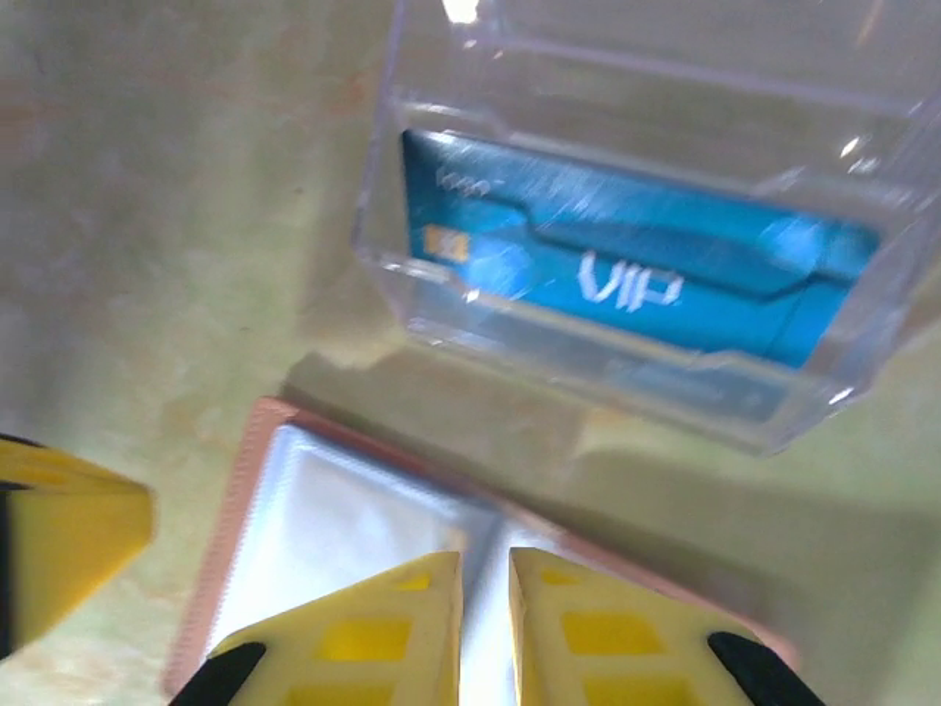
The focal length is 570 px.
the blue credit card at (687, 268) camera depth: 11.3 cm.
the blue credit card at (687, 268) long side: 9.1 cm.
